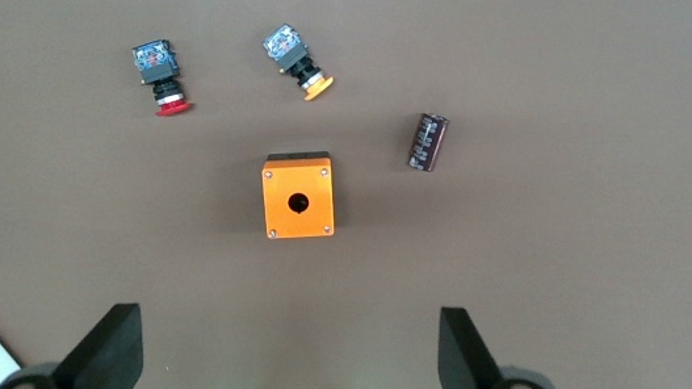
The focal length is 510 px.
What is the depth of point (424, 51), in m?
0.563
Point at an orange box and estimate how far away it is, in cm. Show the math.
Position in the image: (297, 178)
Endpoints: (295, 154), (299, 237)
Apparent span = √((299 - 295)² + (237 - 154)²) = 83 px
True span ≈ 9.1 cm
Distance = focal length · true span / apparent span = 510 · 9.1 / 83 = 55.9 cm
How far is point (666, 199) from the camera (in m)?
0.608
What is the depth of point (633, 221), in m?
0.613
